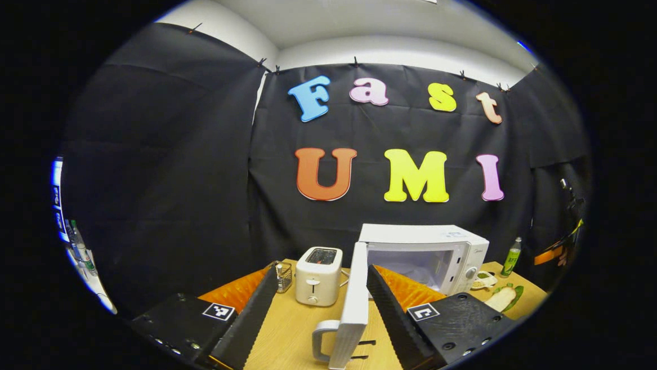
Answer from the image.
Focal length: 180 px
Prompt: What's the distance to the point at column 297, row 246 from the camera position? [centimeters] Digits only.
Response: 87.1

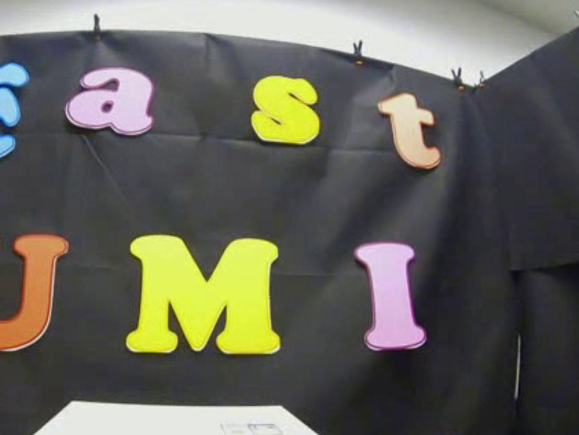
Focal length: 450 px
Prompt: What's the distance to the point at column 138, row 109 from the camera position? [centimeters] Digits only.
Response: 107.0

